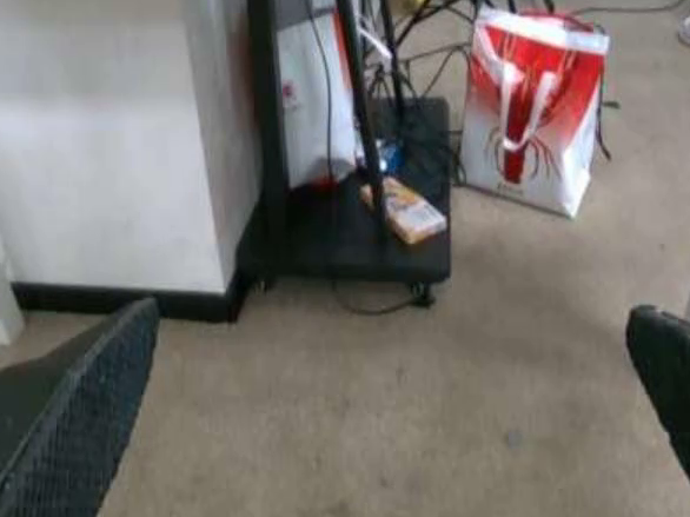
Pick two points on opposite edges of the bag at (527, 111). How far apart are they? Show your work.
Real size ≈ 28.3 cm
Edge pixels: (466, 104), (597, 120)
Size in pixels = sqrt((597 - 466)^2 + (120 - 104)^2) = 132 px
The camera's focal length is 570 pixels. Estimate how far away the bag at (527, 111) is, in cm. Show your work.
Distance = focal length * real size / size in pixels = 570 * 28.3 / 132 = 122.2 cm
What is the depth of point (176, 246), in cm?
104.6
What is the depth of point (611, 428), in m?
0.875
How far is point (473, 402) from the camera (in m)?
0.927
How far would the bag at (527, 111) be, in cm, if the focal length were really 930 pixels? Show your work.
Distance = focal length * real size / size in pixels = 930 * 28.3 / 132 = 199.4 cm
